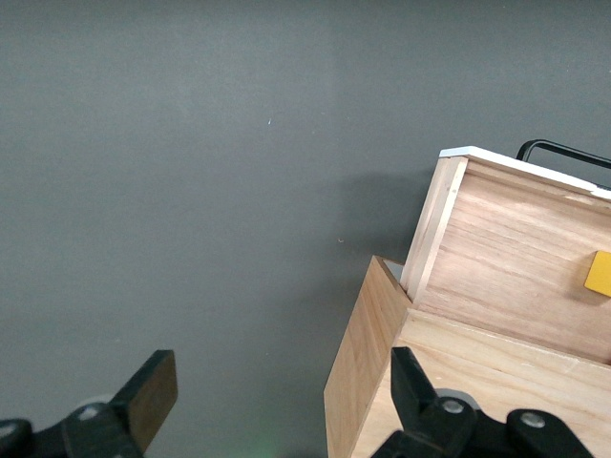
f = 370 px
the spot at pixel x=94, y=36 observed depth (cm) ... 51
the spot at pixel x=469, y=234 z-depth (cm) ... 45
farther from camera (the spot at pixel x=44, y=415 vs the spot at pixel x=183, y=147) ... spot at pixel x=44, y=415
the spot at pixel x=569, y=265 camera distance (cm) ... 45
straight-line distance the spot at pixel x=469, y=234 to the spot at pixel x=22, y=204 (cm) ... 64
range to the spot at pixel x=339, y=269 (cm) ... 58
